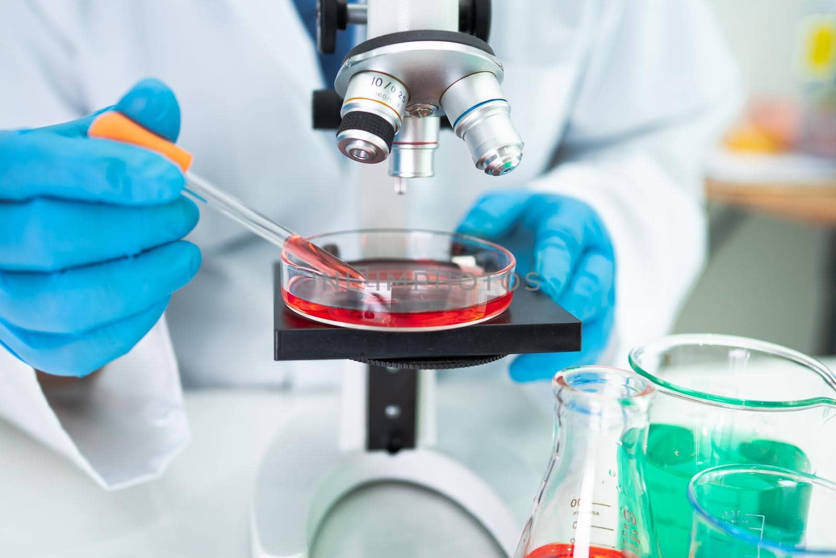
Input: Has the petri dish at (x=403, y=280) got more than 70cm of space between it and the camera?
Output: Nope.
Input: Is the black microscope stage at (x=431, y=347) less than 20cm out from the lens?
Output: Nope.
Input: Which is nearest the camera out of the spot at pixel (x=210, y=1) and the dropper pipette at (x=222, y=199)?
Output: The dropper pipette at (x=222, y=199).
Input: What distance is the spot at pixel (x=71, y=393) from the camera at in cm? No need to be exact.
Output: 52cm.
Input: how far apart the spot at pixel (x=71, y=393) and the black microscope stage at (x=431, y=347)
[cm] No need to be exact.
Output: 25cm.
Input: From this vantage point, how far off is the spot at pixel (x=267, y=134) in cm? No need to be exact.
Output: 57cm.
Input: Camera-to-spot at pixel (x=149, y=170) range in cm? No need to be exact.
Output: 38cm.
